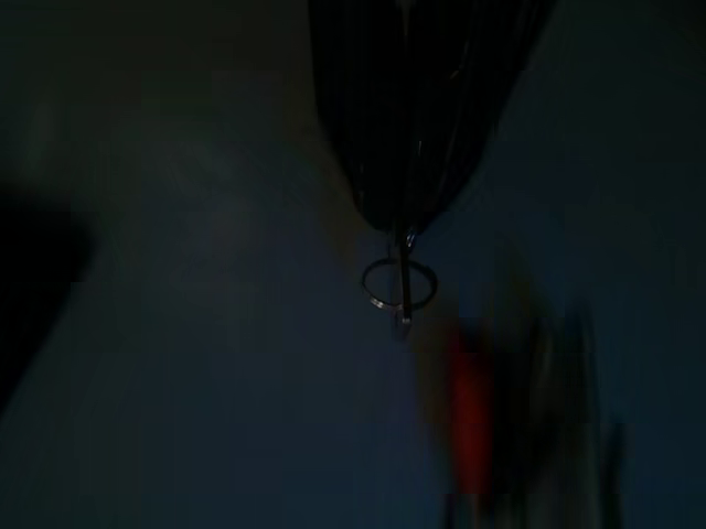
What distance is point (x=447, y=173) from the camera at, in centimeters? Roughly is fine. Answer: The depth of point (x=447, y=173) is 8 cm.
